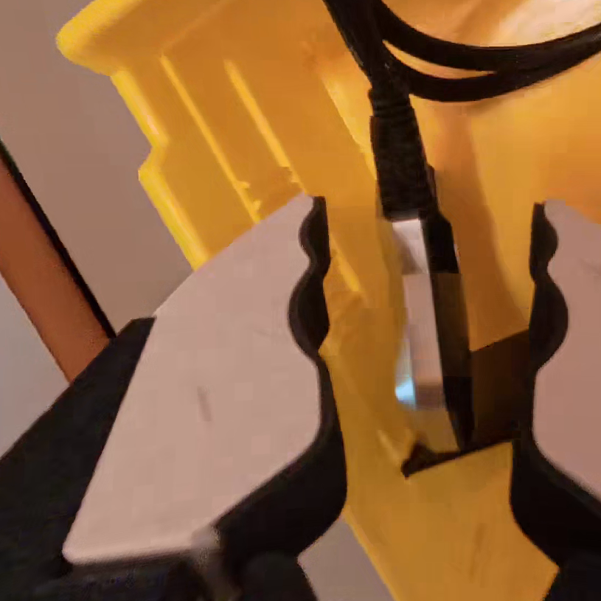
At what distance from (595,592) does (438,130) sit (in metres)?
0.185

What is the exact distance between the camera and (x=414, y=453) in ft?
0.601

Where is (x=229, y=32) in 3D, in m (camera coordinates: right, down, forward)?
(-0.018, -0.076, 0.171)

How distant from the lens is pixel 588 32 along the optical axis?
0.168m

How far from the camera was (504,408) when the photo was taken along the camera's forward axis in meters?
0.178

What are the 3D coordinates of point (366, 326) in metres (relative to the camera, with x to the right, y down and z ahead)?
(0.023, 0.008, 0.189)

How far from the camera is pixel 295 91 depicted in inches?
8.18

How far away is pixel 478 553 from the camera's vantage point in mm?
196

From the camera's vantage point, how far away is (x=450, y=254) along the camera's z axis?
15.8 cm

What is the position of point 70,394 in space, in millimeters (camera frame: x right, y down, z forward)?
(-28, 12, 88)

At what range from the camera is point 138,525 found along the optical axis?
7.0cm

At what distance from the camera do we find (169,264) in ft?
0.960

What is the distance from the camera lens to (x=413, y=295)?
15.3cm
